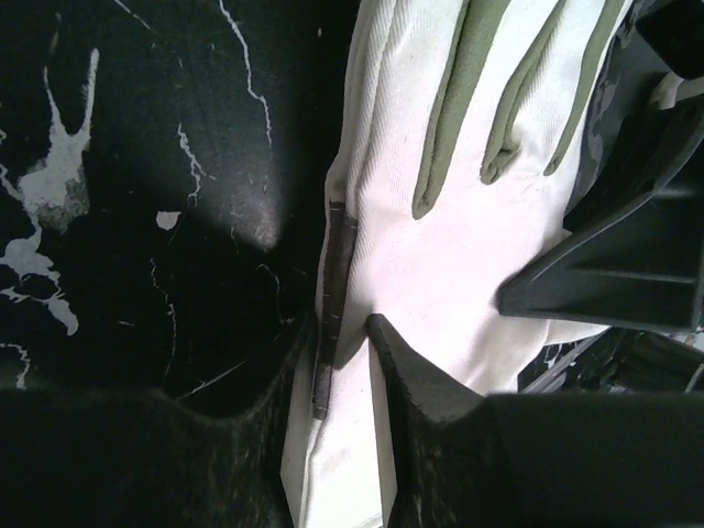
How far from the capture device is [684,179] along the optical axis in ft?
0.589

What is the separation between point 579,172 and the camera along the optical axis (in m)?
0.239

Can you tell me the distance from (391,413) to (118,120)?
8.4 cm

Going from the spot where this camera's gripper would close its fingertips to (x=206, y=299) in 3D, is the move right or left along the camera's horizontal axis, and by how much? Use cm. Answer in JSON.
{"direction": "left", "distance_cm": 3.9}

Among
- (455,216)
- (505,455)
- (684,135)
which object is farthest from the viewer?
(684,135)

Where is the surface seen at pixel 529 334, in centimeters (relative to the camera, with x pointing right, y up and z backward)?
(9.1, -3.3, -20.9)

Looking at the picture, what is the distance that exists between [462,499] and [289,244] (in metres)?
0.103

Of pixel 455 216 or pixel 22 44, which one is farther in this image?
pixel 455 216

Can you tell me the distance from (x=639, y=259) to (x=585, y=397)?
0.630 feet

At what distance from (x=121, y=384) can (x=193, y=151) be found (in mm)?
66

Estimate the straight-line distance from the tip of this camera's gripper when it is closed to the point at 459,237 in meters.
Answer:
0.052

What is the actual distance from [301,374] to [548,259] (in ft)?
0.473

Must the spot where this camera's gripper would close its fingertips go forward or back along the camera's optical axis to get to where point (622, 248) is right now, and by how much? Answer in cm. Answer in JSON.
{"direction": "forward", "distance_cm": 4.2}

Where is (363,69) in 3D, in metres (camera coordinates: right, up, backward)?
(0.005, 0.047, -0.101)

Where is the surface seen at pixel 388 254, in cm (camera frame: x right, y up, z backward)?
(1.4, 0.4, -13.3)

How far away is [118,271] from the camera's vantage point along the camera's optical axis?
106mm

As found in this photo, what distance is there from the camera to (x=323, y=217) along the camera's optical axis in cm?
14.0

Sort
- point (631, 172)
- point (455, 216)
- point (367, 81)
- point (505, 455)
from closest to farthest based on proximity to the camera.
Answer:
point (505, 455) → point (367, 81) → point (455, 216) → point (631, 172)

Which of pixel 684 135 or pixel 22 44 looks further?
pixel 684 135

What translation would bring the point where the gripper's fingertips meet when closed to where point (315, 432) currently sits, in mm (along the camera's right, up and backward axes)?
(-10, -41, -6)

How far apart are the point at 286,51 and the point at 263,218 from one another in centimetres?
4.5

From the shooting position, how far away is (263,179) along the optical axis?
0.121 meters

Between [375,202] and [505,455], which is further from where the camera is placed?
[375,202]

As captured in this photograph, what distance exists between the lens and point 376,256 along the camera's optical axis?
5.08 inches

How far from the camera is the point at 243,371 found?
0.093 metres

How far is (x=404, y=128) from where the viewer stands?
4.38 inches

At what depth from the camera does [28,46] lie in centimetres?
8.0
